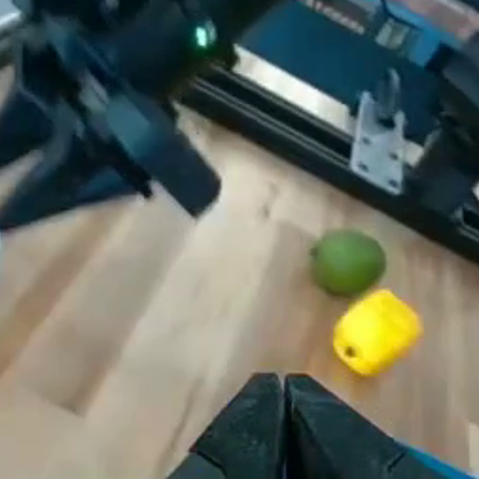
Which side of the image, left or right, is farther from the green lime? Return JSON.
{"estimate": "left"}
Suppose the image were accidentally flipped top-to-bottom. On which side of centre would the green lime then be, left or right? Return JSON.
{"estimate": "right"}
